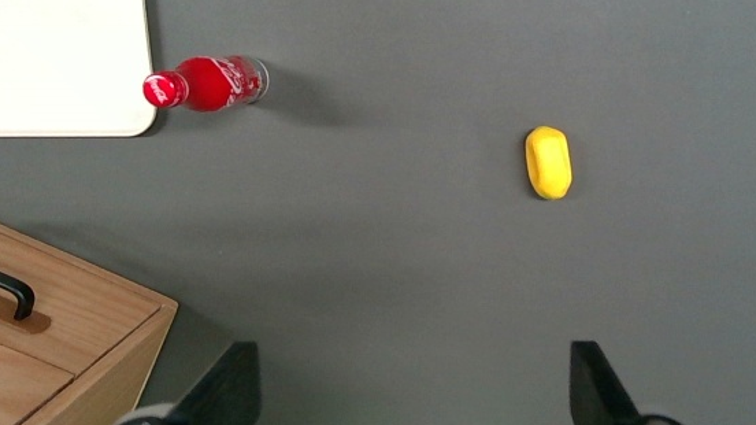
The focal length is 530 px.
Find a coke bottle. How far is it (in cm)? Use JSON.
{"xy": [206, 84], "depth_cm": 45.4}
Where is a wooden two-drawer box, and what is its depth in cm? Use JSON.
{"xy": [66, 350], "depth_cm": 49.6}
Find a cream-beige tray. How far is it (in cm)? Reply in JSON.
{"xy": [66, 6], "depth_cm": 56.8}
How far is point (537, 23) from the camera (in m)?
0.577
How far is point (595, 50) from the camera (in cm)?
58.4
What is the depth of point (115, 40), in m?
0.576
